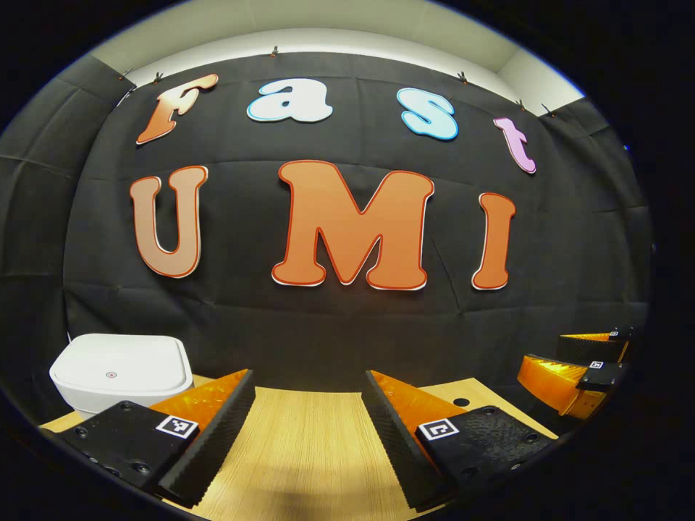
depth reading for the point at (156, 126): 42cm.
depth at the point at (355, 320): 55cm.
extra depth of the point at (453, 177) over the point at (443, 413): 46cm.
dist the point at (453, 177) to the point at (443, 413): 62cm.
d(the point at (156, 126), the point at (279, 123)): 43cm.
